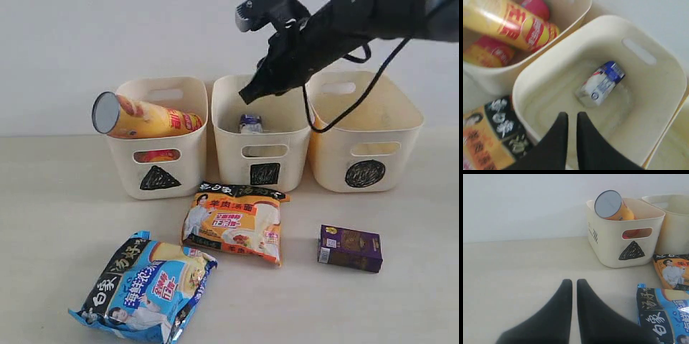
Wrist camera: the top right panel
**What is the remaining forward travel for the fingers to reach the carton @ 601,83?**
20.1 centimetres or so.

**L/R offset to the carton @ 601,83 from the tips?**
About 5.3 centimetres to the right.

